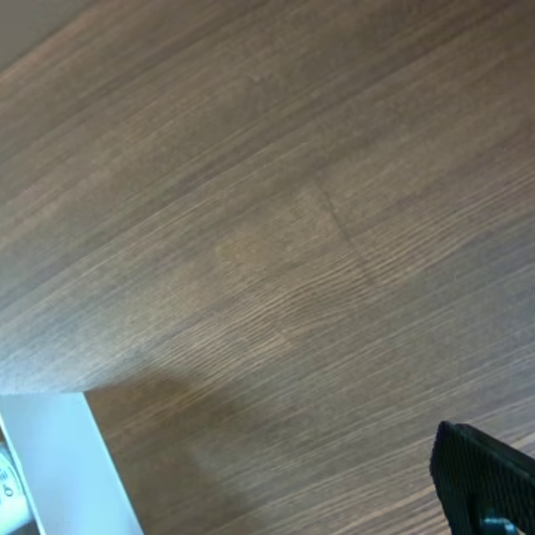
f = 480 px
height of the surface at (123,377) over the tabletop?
It's 0.0 cm up.
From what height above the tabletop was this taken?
The camera is at 35.4 cm.
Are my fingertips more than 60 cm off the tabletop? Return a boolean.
False.
